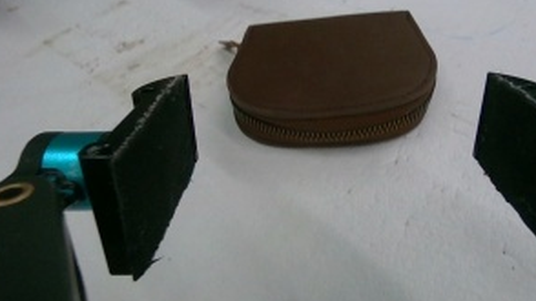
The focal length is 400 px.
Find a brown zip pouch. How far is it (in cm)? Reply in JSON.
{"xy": [332, 77], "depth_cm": 19.2}
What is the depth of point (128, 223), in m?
0.075
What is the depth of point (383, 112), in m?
0.179
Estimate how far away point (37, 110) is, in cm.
24.8
